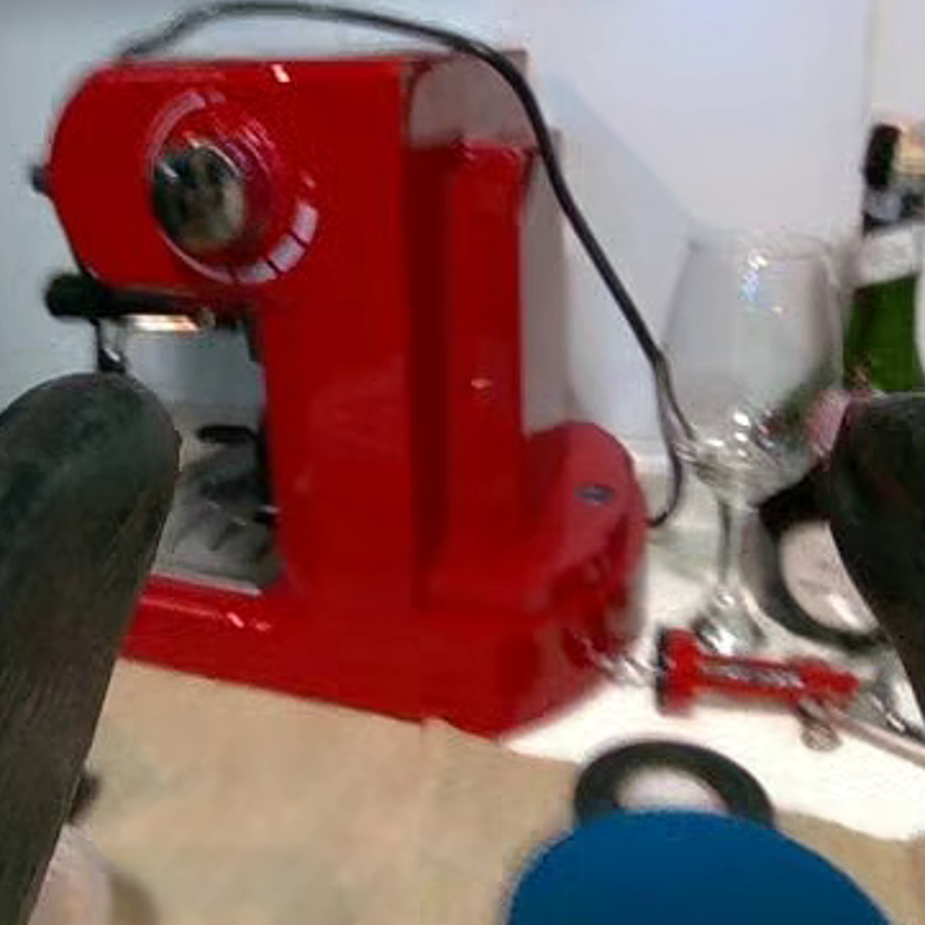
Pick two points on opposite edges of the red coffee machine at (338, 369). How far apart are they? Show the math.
Actual size ≈ 27.6 cm
Opposite edges: (270, 63), (415, 716)
Apparent size = √((415 - 270)² + (716 - 63)²) = 669 px
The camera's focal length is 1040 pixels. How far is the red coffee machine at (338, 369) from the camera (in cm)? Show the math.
Distance from the camera = focal length · actual size / apparent size = 1040 · 27.6 / 669 = 42.9 cm
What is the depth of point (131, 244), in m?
0.431
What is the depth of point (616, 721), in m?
0.446
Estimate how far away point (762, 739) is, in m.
0.436
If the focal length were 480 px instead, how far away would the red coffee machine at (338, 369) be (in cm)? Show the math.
Distance from the camera = focal length · actual size / apparent size = 480 · 27.6 / 669 = 19.8 cm
